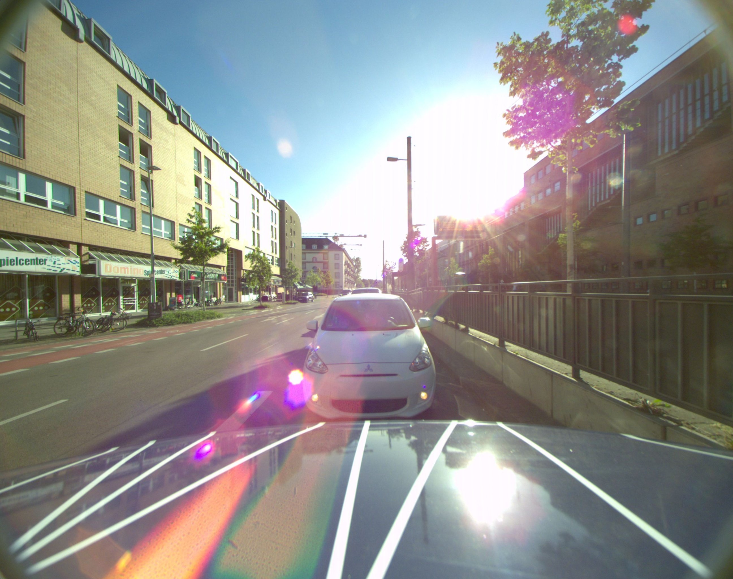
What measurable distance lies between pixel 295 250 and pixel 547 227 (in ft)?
158

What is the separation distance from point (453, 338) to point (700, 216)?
26.8 meters

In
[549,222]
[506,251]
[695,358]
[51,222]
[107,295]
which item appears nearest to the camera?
[695,358]

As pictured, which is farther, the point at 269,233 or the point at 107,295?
the point at 269,233

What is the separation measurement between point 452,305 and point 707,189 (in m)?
30.0

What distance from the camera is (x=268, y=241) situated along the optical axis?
1742 inches

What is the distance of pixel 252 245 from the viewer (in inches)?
1511

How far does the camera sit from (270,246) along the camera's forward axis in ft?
148

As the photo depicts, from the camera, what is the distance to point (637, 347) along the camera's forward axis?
6.20ft

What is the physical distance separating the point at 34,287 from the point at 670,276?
46347mm

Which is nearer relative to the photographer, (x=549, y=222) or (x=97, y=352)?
(x=97, y=352)

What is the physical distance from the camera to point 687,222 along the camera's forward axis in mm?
21791

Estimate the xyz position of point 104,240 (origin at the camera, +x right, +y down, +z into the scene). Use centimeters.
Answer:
(-1736, -342, 1694)

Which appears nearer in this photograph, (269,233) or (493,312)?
(493,312)

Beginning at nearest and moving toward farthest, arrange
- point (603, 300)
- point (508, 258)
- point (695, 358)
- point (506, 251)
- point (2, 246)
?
point (695, 358)
point (603, 300)
point (2, 246)
point (506, 251)
point (508, 258)

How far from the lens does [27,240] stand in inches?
541

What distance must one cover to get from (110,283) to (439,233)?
75.0 ft

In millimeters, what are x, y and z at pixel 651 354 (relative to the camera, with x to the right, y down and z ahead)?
(2003, 438, 1815)

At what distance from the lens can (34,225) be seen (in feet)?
44.0

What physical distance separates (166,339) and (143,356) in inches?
127

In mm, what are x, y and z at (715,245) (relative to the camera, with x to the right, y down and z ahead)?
(24550, -3283, 18199)

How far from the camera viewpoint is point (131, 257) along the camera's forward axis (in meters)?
19.2

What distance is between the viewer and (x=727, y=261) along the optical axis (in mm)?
19343
